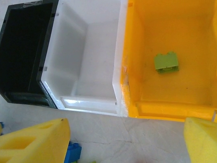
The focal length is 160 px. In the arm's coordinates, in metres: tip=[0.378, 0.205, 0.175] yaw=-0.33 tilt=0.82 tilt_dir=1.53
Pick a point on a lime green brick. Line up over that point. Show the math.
Lime green brick: at (166, 62)
Where the gripper would land: (157, 121)
Gap right in the image: about 0.022 m
Gap up in the image: about 0.081 m
Image right, in the arm's axes = (cos(yaw), sin(yaw)) = (cos(-0.33), sin(-0.33)) = (0.946, -0.324)
Image up, in the arm's axes = (-sin(yaw), cos(yaw)) = (0.324, 0.946)
Move = gap right * image right + gap up * image up = 0.022 * (0.946, -0.324) + 0.081 * (0.324, 0.946) = (0.047, 0.069) m
New position = tip + move = (0.378, 0.205) + (0.047, 0.069) = (0.425, 0.274) m
Length of the move = sqrt(0.047^2 + 0.069^2) = 0.083 m
Lined up before moving (within 0.02 m)? 0.083 >= 0.02, so no
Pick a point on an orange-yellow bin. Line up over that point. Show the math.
Orange-yellow bin: at (174, 4)
Where the gripper would land: (157, 121)
Gap right in the image: about 0.042 m
Gap up in the image: about 0.167 m
Image right, in the arm's axes = (cos(yaw), sin(yaw)) = (cos(-0.33), sin(-0.33)) = (0.946, -0.324)
Image up, in the arm's axes = (-sin(yaw), cos(yaw)) = (0.324, 0.946)
Move = gap right * image right + gap up * image up = 0.042 * (0.946, -0.324) + 0.167 * (0.324, 0.946) = (0.094, 0.144) m
New position = tip + move = (0.378, 0.205) + (0.094, 0.144) = (0.472, 0.349) m
Length of the move = sqrt(0.094^2 + 0.144^2) = 0.172 m
Lined up before moving (within 0.02 m)? 0.172 >= 0.02, so no
